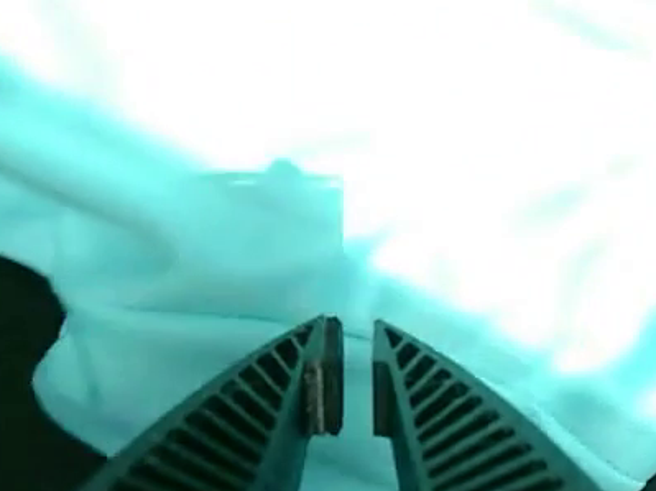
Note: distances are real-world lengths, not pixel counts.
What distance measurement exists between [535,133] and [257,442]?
0.09m

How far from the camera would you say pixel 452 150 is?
6.38 inches

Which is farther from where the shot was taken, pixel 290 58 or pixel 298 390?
pixel 290 58

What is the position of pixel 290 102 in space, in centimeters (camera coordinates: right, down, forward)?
(-0.8, -3.1, 16.0)

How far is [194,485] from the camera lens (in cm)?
9.2

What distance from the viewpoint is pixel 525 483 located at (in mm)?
90

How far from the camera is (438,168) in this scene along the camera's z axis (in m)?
0.16

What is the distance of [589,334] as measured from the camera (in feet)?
0.57

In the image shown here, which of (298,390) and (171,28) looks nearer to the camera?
(298,390)

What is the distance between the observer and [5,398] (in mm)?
189

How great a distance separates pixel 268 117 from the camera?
16.1 centimetres

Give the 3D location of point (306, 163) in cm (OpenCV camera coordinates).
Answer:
(-0.5, -1.8, 16.4)

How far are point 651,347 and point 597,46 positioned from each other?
71mm

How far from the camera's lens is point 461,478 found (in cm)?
9.3

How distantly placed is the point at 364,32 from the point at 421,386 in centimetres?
7.9
